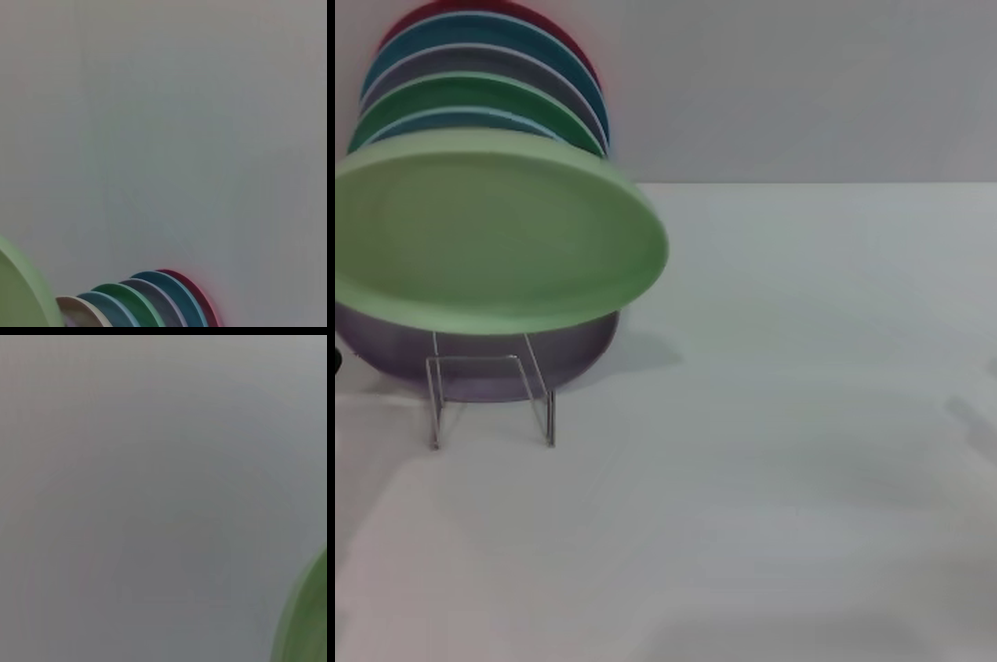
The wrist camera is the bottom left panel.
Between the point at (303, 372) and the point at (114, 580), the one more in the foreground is the point at (114, 580).
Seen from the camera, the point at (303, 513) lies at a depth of 49.3 centimeters.
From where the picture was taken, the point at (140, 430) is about 49.6 centimeters away.
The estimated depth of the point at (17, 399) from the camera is 48.4 centimeters.
